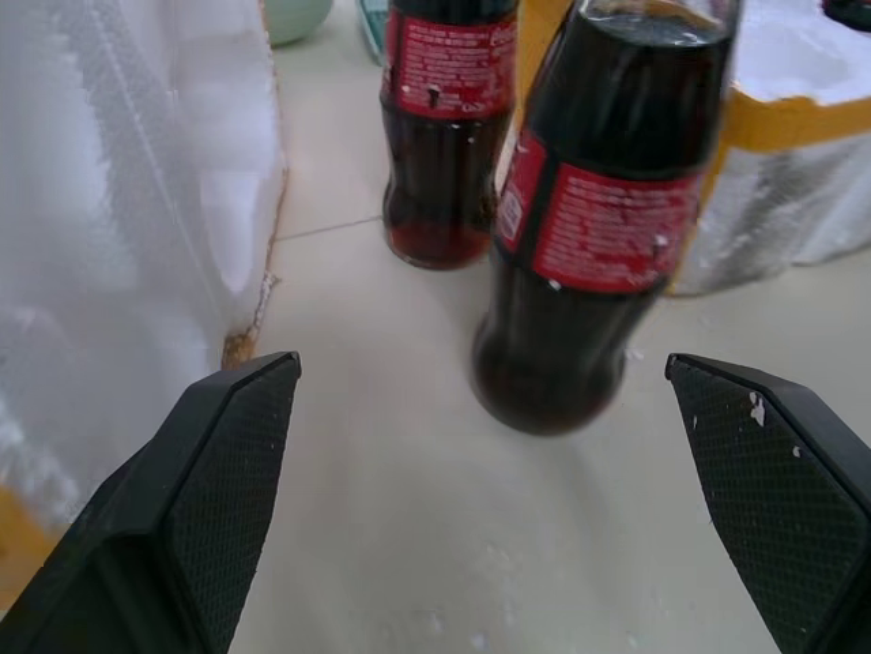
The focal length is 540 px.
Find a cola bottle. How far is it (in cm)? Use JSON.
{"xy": [618, 135], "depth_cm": 12.6}
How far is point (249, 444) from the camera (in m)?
0.078
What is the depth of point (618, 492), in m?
0.191
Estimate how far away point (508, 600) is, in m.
0.166
